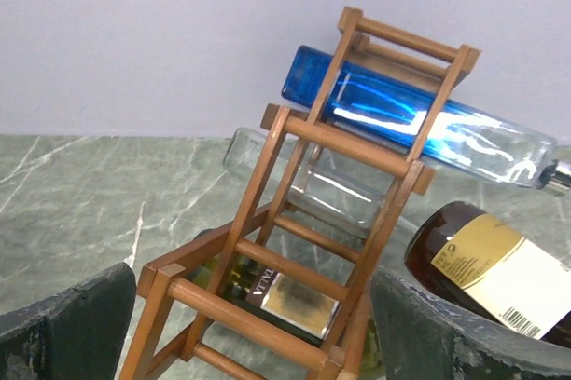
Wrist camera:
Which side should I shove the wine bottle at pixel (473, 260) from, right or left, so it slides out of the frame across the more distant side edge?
right
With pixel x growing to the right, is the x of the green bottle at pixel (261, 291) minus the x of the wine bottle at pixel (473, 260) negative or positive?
negative
